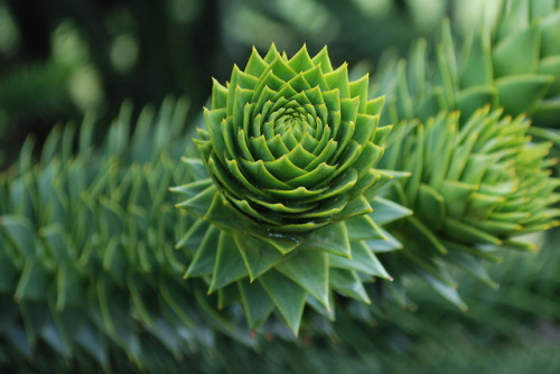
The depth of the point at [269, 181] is 0.371 m.
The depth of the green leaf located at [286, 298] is 0.403 m.
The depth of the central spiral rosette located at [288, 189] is 0.375 m.
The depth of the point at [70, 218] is 0.506 m.
